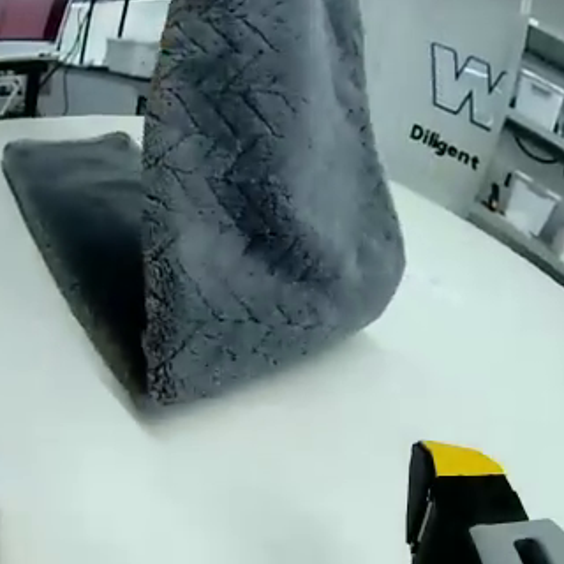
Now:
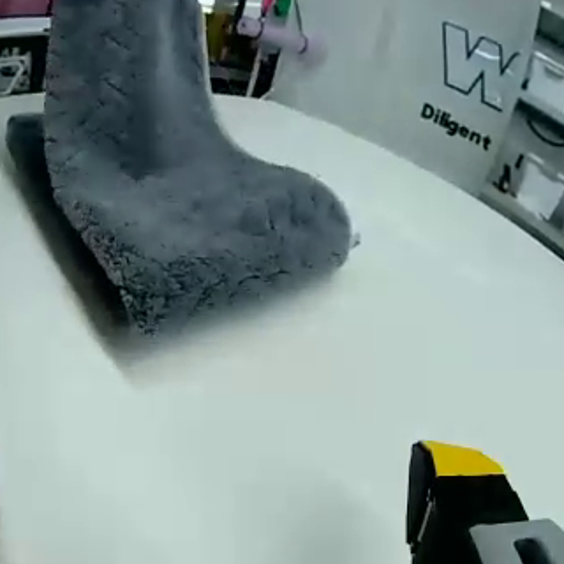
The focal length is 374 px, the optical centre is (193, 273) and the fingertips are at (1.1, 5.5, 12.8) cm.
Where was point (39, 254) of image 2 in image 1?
[46, 284]
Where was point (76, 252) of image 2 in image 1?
[87, 284]
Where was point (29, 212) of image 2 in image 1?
[33, 241]
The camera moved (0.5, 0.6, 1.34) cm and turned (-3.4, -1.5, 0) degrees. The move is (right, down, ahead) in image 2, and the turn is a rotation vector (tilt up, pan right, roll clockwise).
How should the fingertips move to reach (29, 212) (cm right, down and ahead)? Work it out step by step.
Match in image 1: (33, 241)
Lens distortion: too large to triangulate
Depth ≈ 25.7 cm
Right of the camera ≈ -12.3 cm
Down from the camera ≈ -4.6 cm
Offset = (right, down, depth) - fingertips = (-12.3, -4.6, 25.7) - (1.1, 5.5, 12.8) = (-13.4, -10.1, 12.9) cm
If I closed now, would that point be between the fingertips? no
